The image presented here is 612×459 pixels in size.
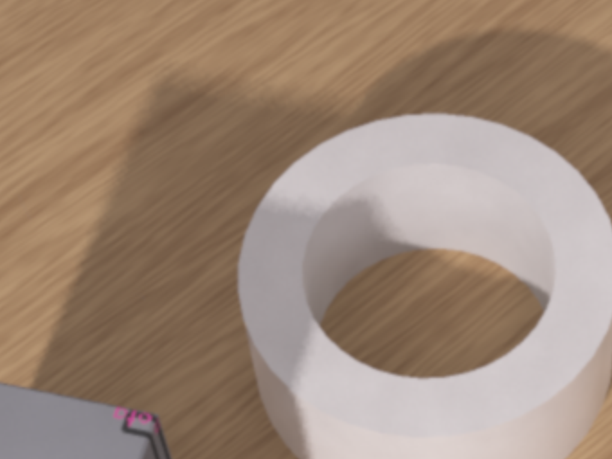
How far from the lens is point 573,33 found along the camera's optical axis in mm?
713

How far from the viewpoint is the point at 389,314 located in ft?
2.154

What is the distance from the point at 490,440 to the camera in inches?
22.95

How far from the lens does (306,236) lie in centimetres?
61.8

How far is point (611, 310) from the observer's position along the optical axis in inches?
23.40

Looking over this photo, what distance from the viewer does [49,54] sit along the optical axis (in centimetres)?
72.7

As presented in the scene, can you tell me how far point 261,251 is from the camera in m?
0.616

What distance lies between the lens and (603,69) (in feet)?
2.308

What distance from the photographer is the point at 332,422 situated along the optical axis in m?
0.586

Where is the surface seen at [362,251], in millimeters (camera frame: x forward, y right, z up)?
(658, 18, -7)

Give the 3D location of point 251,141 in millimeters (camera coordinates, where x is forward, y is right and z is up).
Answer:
(699, -19, 30)
